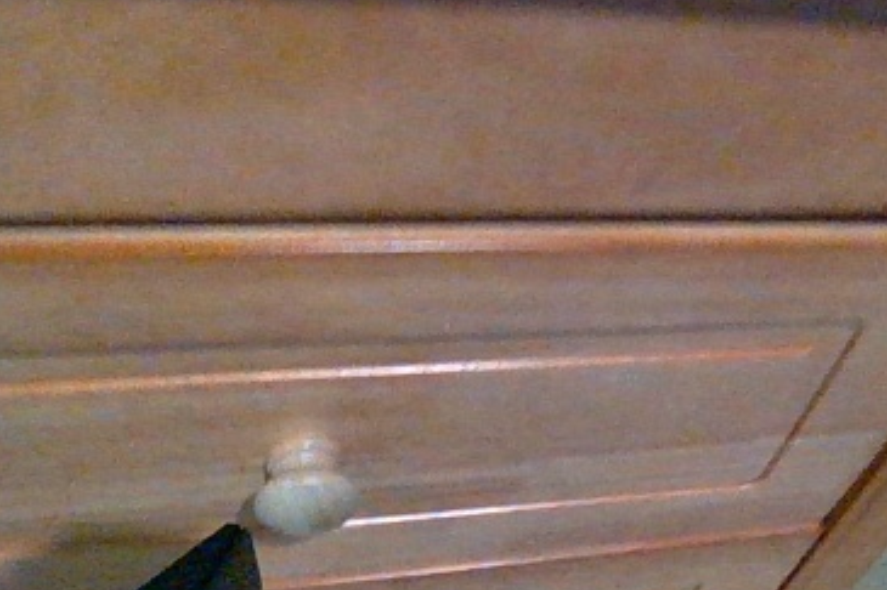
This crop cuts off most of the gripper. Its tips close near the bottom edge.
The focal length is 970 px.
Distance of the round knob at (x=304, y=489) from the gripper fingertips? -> 0.130 m
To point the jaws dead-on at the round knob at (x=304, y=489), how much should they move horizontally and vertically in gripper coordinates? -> left by 0.064 m; down by 0.062 m
